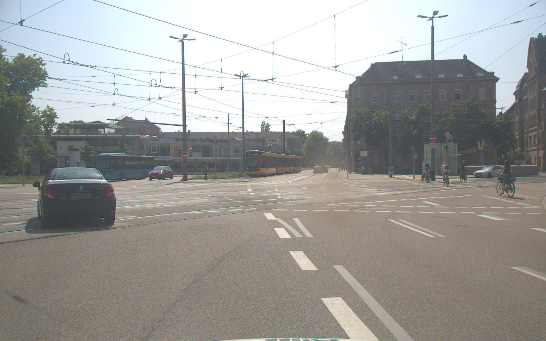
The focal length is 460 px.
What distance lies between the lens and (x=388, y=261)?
7553 mm

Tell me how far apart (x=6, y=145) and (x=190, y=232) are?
194ft

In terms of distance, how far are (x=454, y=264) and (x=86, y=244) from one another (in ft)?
21.7

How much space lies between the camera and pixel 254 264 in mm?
7587

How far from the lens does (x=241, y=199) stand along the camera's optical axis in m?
20.2

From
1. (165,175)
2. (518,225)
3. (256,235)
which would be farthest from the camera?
(165,175)

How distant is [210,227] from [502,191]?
17.0 m

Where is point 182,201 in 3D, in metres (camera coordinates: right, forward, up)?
(-4.00, 19.41, -1.35)

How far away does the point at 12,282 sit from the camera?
20.1 ft

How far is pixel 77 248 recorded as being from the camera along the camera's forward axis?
8.26 metres

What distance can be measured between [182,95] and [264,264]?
4059 cm

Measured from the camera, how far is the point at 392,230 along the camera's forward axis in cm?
1112

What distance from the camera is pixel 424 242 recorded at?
9381mm

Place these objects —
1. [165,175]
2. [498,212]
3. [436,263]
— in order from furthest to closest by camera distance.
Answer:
[165,175], [498,212], [436,263]

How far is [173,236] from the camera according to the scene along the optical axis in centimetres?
989

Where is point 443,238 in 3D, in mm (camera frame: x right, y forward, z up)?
(3612, 9983, -1471)

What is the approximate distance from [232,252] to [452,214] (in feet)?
28.8

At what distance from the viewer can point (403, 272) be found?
6.87 metres

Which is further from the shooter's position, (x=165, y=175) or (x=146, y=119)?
(x=165, y=175)

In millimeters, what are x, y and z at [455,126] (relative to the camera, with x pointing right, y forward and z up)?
(27791, 71581, 6193)

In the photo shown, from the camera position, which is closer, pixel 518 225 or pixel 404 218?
pixel 518 225

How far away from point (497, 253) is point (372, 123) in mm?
64870

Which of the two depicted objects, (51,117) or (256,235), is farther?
(51,117)
